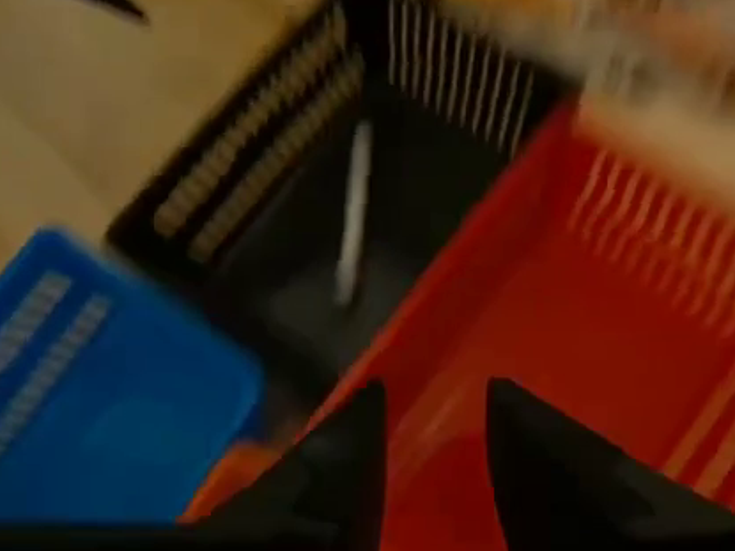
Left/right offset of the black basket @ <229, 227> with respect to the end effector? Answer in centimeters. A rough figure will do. left: 8 cm
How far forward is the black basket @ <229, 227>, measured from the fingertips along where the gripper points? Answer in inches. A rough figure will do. 6 in
